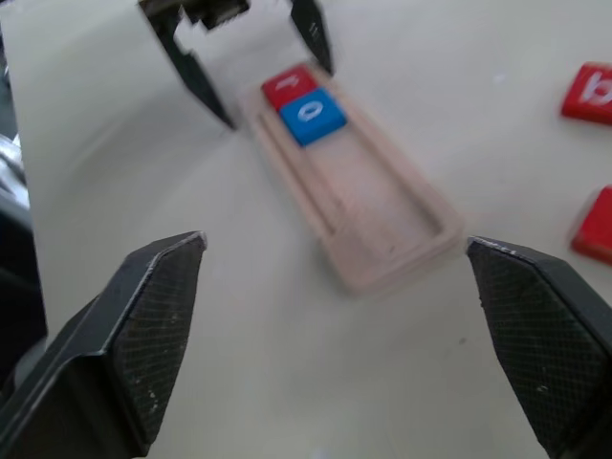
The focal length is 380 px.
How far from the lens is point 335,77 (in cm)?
24.5

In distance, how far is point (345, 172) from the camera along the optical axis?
7.97 inches

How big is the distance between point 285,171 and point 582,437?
0.176m

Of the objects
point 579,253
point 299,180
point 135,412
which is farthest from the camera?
point 299,180

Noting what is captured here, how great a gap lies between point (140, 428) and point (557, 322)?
74 millimetres

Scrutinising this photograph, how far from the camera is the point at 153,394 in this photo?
68 millimetres

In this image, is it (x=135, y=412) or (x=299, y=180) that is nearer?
(x=135, y=412)

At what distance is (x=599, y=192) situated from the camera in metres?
0.157

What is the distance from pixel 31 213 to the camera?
282 mm

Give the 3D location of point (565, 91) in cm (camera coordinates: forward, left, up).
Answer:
(18.8, -13.3, 7.0)

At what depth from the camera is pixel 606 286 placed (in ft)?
0.456

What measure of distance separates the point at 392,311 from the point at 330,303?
27 millimetres

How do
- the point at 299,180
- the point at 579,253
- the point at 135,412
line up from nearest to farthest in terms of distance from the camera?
1. the point at 135,412
2. the point at 579,253
3. the point at 299,180

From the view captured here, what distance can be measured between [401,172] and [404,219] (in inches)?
1.15

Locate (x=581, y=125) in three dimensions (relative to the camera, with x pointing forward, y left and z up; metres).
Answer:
(0.175, -0.132, 0.049)

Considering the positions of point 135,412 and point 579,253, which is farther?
point 579,253

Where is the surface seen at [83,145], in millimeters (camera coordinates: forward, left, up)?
(302, 176, 67)

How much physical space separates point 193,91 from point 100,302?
0.203 meters

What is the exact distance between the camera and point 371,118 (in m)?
0.219

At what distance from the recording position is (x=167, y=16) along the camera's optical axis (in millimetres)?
224

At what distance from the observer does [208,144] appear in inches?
9.82

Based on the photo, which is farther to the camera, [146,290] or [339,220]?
[339,220]

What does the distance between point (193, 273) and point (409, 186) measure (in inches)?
5.04
